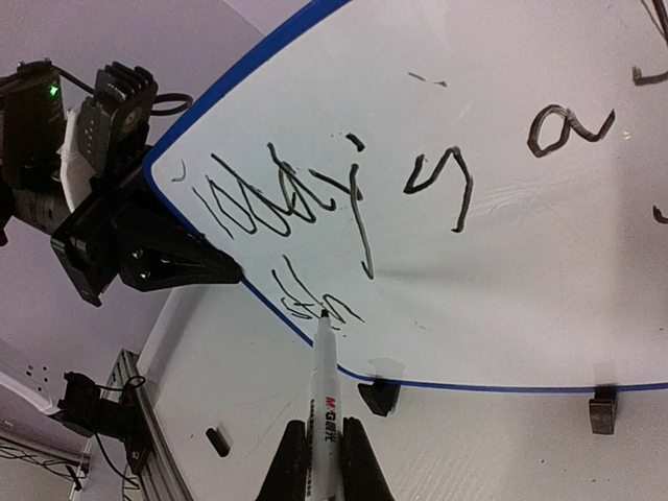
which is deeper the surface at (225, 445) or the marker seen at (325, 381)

The farther one is the surface at (225, 445).

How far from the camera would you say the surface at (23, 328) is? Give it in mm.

Close to 528 millimeters.

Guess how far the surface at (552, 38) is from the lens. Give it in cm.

Approximately 6.1 centimeters.

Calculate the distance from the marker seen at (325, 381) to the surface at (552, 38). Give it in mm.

roughly 115 millimeters

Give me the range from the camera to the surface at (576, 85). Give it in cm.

6.6 centimeters, roughly.

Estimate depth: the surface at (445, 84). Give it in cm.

That's 8.3 centimeters.

